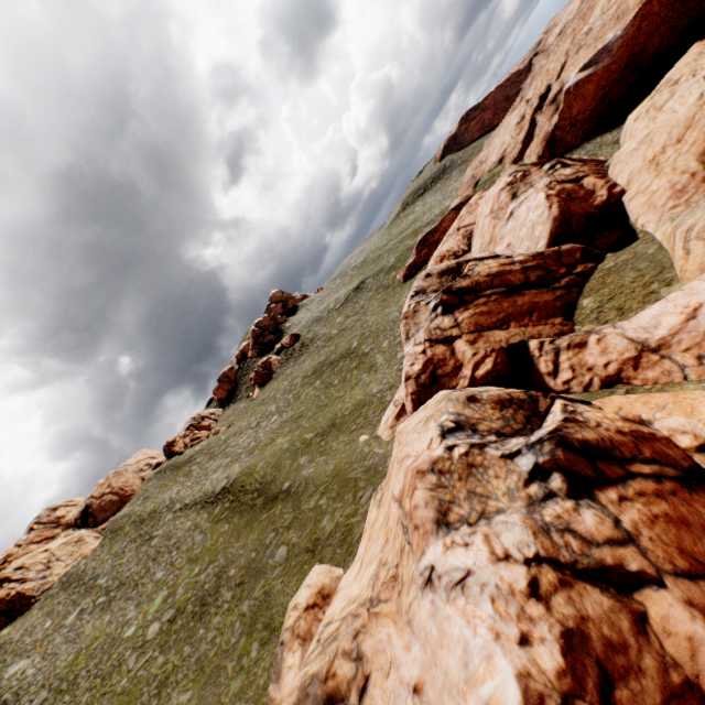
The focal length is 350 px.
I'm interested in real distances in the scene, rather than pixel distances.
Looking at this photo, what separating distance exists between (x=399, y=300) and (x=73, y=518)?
59.1 metres

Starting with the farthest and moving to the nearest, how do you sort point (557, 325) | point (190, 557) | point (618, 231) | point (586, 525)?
1. point (190, 557)
2. point (618, 231)
3. point (557, 325)
4. point (586, 525)

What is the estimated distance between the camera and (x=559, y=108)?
41.1 metres

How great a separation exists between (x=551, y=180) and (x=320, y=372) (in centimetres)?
3376

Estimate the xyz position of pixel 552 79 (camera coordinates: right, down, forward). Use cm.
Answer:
(2735, -3729, 4822)

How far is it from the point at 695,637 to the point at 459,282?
21387mm

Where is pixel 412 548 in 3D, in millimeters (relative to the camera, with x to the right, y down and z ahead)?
(2287, 7449, 13430)

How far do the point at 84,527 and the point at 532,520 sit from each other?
66714 millimetres

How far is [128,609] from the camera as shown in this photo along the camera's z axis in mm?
31953

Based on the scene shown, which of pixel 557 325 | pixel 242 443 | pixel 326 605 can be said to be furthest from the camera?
pixel 242 443

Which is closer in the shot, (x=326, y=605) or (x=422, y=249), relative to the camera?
(x=326, y=605)

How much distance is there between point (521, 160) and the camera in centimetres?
4922

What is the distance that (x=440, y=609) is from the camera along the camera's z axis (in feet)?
34.4

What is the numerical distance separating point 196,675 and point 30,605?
38.0 meters

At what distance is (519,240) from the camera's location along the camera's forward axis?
100 feet

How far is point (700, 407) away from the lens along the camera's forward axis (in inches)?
534

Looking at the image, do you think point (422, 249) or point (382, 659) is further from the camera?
point (422, 249)

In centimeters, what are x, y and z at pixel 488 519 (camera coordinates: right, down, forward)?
(434, 532, 1124)

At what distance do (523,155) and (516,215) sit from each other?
2560 centimetres

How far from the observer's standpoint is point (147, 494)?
170 feet

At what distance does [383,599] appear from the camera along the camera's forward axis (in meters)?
14.4

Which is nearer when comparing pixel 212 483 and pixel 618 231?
pixel 618 231

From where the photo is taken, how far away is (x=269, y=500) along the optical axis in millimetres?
31578
